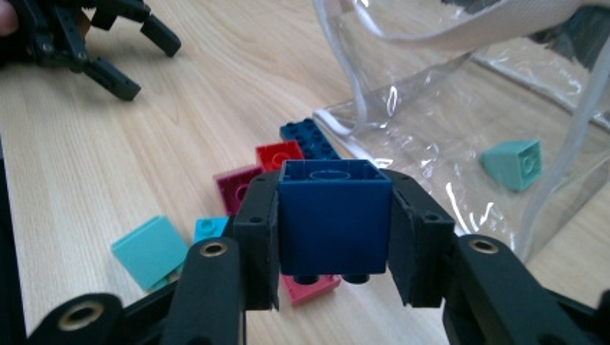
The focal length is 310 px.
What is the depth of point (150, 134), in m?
0.266
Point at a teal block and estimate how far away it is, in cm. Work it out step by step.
Position in the image: (512, 164)
Opposite edges: (482, 166), (541, 166)
Size in the image = 541 - 482 = 59 px
Real size ~ 4.7 cm
Depth = focal length * real size / size in the image = 310 * 4.7 / 59 = 24.7 cm
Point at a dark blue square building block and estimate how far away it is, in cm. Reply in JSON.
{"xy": [334, 216], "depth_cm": 8.7}
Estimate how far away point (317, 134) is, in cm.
26.2
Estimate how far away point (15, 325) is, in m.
0.171
